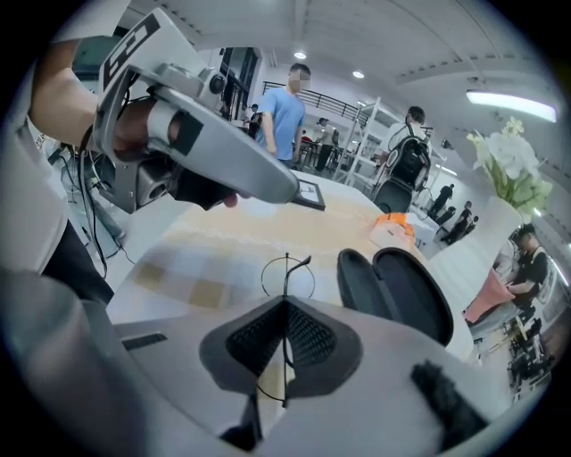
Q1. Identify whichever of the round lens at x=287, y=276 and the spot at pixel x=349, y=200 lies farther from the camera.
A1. the spot at pixel x=349, y=200

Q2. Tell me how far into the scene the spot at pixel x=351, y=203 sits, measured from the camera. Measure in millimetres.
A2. ~479 mm

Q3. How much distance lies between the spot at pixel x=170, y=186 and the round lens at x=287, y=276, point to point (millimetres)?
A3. ~167 mm

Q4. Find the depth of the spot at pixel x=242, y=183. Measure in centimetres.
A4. ~9 cm

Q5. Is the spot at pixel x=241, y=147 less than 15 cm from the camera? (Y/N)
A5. Y

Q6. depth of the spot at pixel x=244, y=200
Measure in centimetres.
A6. ~30 cm

